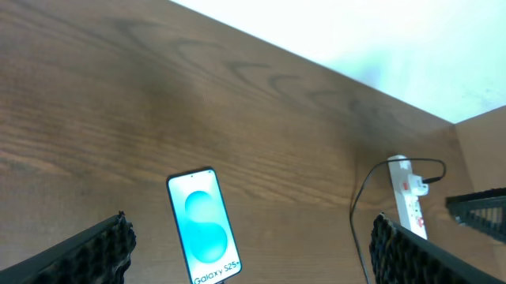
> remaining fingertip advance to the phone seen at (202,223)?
208 millimetres.
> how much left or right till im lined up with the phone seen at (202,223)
Best guess: 75 millimetres to the left.
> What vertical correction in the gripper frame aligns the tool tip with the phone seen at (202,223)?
Move the gripper 195 millimetres down.
